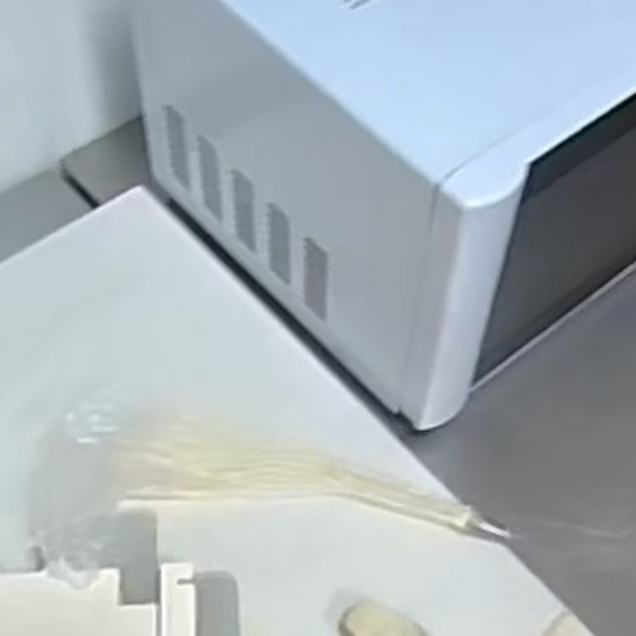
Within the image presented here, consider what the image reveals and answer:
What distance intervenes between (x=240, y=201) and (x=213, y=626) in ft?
0.985

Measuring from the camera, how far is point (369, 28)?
26.61 inches

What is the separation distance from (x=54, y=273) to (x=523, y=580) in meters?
0.408

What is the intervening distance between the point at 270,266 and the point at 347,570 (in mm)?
235

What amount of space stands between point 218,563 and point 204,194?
11.28 inches

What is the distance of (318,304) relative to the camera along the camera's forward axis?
2.630ft

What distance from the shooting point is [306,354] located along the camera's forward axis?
2.696 feet

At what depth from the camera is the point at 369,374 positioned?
799mm

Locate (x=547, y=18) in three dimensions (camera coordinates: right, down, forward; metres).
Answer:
(0.142, -0.184, 0.691)

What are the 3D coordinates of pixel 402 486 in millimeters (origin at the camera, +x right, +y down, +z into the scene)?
(57, 113, 742)

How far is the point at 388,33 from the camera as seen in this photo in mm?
675

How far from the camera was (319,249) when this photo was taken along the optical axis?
752mm

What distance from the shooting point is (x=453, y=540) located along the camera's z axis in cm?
71.7

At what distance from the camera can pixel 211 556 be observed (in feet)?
2.358

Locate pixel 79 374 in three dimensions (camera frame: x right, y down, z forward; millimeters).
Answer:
(-170, 41, 809)

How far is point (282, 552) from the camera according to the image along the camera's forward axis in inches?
28.44
